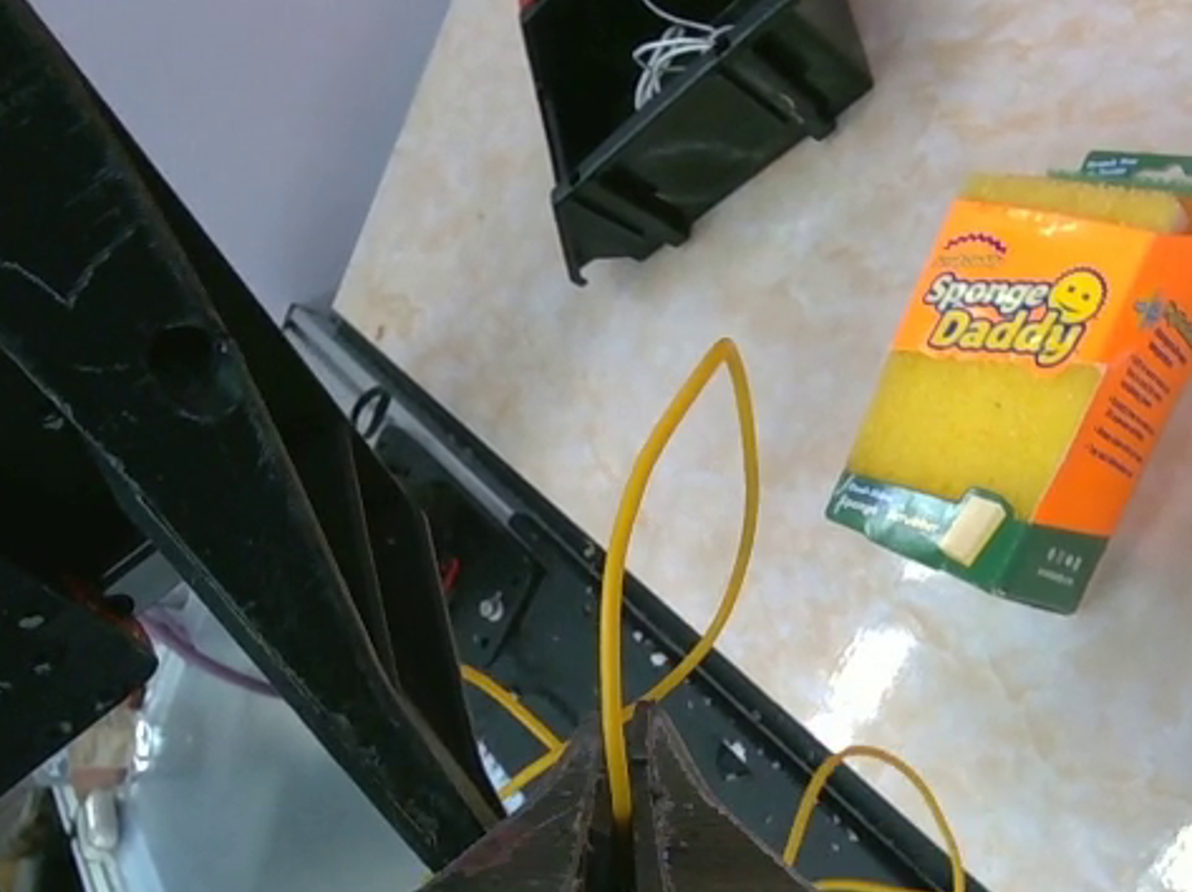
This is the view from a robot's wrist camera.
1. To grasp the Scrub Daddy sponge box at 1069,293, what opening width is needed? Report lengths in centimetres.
9.1 cm
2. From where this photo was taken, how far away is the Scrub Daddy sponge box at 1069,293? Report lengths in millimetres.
293 mm
